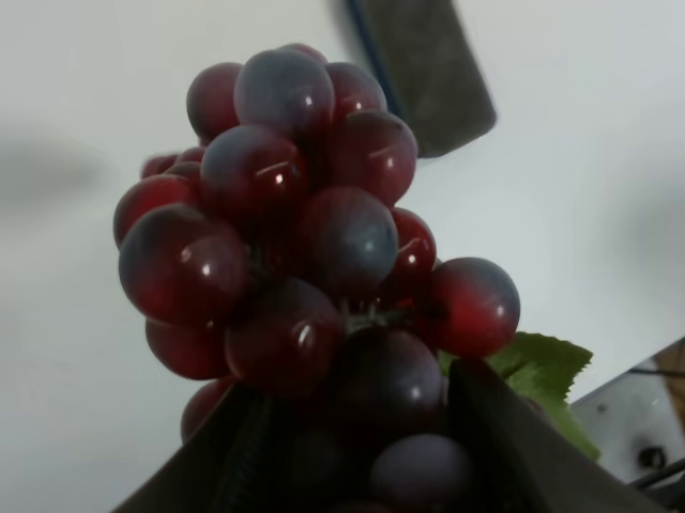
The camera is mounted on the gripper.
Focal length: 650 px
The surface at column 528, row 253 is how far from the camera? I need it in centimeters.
Approximately 44.0 cm.
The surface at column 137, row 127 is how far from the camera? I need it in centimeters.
Approximately 35.0 cm.
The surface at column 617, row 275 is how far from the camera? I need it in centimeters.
Approximately 46.7 cm.
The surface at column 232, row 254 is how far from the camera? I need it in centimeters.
Approximately 10.3 cm.
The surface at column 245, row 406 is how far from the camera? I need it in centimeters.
Approximately 9.9 cm.
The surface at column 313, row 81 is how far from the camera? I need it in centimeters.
Approximately 11.8 cm.
